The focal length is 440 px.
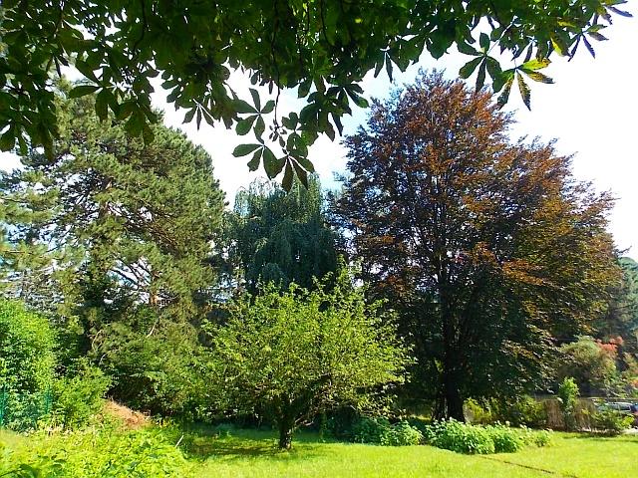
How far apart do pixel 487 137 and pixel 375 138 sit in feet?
12.6

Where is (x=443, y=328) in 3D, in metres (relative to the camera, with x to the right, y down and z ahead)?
(4.21, 3.03, 14.91)

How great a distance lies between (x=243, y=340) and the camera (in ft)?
34.2

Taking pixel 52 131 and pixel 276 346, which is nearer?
pixel 52 131

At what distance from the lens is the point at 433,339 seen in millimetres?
15258

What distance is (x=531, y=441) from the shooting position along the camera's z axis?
11719 mm

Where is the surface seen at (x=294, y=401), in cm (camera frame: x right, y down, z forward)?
(-58, 390, 1052)

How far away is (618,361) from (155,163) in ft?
93.9

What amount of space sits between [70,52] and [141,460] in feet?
13.0

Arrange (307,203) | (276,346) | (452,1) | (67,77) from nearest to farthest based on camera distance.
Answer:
(452,1) < (276,346) < (67,77) < (307,203)

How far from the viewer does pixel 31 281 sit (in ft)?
44.8

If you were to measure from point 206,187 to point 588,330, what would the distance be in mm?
16335

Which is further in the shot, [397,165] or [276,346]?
[397,165]

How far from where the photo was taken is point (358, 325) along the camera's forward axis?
10.5 metres

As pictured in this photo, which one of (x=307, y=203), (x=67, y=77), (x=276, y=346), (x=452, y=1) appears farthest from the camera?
(x=307, y=203)

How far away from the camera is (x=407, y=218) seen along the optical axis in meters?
14.6

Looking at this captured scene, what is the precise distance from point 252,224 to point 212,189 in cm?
513

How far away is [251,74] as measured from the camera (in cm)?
243

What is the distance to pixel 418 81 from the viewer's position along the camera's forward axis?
16656 millimetres

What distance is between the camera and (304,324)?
9.84 m

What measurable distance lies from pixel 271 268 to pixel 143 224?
614 centimetres

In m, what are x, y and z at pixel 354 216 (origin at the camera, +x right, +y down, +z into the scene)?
(1.30, -0.82, 16.14)

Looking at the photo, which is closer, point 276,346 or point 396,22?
point 396,22
